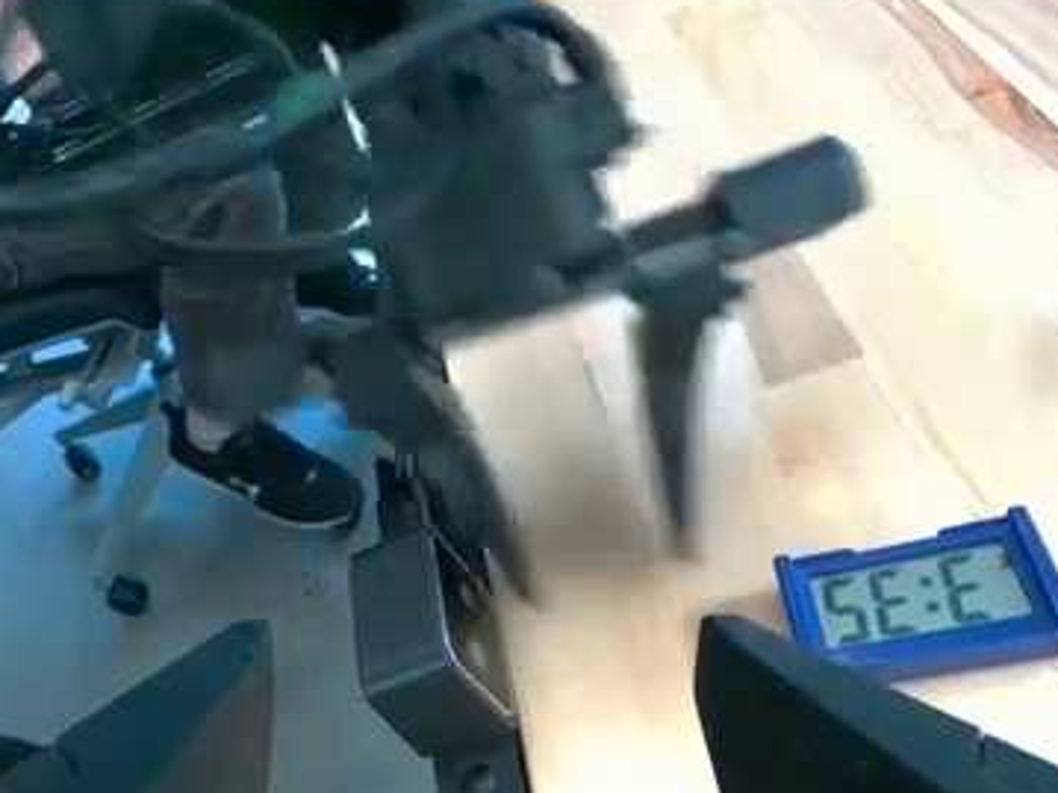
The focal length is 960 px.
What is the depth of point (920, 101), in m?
0.359
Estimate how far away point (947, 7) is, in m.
0.383
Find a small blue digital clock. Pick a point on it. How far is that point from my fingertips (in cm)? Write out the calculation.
Where the fingertips would meet: pixel (507, 652), depth ~ 10.9 cm
Small blue digital clock: pixel (941, 605), depth ~ 23.4 cm
Ahead = object depth - fingertip depth = 23.4 - 10.9 = 12.5 cm
Right of the fingertips ~ 11.9 cm
Down from the fingertips ~ 1.0 cm
Distance = sqrt(ahead**2 + right**2 + down**2) = sqrt(12.5**2 + 11.9**2 + 1.0**2) = 17.3 cm
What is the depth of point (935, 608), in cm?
23.4
